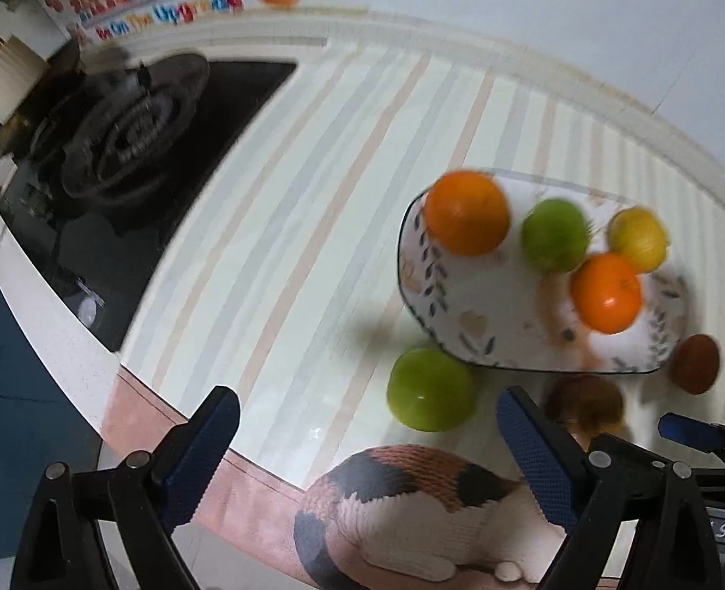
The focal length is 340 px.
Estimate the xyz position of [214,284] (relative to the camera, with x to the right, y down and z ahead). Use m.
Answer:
(-0.132, -0.009, 0.279)

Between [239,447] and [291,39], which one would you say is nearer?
[239,447]

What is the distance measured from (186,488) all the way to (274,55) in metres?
0.48

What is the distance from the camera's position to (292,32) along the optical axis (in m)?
0.36

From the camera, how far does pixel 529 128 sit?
11.50 inches

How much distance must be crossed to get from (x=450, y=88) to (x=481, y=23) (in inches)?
3.76

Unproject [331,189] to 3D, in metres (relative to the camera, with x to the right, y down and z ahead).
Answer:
(-0.028, -0.095, 0.292)

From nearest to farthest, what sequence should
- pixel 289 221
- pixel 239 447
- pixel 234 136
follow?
pixel 239 447
pixel 289 221
pixel 234 136

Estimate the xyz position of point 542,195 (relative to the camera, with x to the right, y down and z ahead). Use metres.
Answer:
(0.154, -0.085, 0.248)

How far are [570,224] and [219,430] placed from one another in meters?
0.24

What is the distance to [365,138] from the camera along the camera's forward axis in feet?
1.00

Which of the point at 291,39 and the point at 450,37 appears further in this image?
the point at 291,39

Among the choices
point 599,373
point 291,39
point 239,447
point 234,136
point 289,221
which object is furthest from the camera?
point 291,39

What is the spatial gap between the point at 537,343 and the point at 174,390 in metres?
0.30

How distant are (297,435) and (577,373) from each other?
0.21 m

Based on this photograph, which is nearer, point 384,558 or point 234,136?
point 384,558

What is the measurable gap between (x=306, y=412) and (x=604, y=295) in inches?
9.29

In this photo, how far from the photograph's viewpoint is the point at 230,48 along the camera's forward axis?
385 millimetres

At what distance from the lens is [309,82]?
1.103 ft

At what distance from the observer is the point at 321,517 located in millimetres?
219

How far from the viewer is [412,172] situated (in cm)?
28.9

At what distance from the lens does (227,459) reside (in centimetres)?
23.8

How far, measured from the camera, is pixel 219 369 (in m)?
0.26
